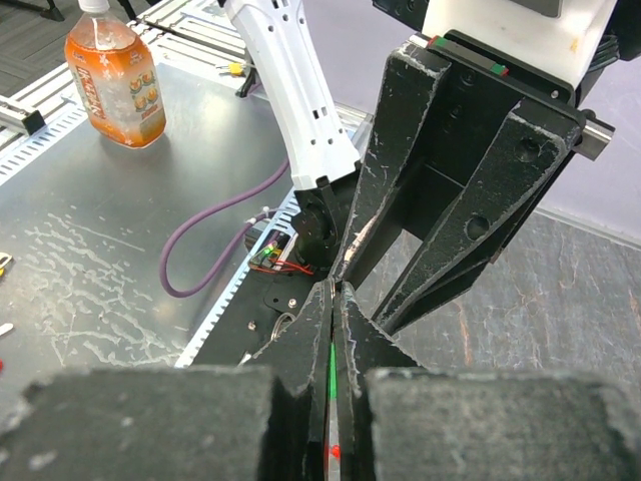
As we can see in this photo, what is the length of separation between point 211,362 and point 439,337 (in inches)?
10.32

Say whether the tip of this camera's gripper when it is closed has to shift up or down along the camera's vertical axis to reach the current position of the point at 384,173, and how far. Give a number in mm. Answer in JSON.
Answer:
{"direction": "up", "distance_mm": 43}

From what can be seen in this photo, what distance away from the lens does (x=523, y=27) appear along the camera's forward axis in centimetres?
13.9

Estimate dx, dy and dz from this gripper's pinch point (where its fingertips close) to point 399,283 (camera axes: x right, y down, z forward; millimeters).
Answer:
(26, 0, 20)

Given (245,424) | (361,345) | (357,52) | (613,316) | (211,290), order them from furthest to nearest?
(357,52), (613,316), (211,290), (361,345), (245,424)

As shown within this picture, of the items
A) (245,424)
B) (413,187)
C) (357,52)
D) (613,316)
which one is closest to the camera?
(245,424)

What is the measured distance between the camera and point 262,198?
0.61 m

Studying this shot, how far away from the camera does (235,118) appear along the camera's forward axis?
0.71 m

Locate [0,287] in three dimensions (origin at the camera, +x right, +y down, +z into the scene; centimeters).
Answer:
(-35.5, 5.2, 49.2)

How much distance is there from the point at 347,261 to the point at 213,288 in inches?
14.70

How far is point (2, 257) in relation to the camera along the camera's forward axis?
1.681ft

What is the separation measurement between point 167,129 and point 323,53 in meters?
0.28

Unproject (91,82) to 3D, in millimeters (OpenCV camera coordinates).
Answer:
(-286, -198, 552)

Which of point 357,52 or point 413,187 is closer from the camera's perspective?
point 413,187

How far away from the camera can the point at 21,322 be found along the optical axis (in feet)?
1.55

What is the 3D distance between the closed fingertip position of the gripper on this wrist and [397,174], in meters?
0.05

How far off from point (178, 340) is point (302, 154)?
9.50 inches

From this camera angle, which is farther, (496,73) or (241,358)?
(241,358)

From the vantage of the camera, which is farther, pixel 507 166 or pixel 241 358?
pixel 241 358

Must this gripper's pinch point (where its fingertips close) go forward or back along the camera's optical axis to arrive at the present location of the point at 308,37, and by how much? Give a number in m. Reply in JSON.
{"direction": "forward", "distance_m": 0.263}

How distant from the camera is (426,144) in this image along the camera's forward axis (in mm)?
169

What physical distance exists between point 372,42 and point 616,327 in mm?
532

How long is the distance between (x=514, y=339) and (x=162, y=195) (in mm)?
493

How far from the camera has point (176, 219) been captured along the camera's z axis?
0.57m

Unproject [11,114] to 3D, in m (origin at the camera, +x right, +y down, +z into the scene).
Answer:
(-0.433, -0.177, 0.622)

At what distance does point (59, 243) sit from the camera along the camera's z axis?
534 mm

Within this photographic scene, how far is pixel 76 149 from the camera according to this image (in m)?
0.63
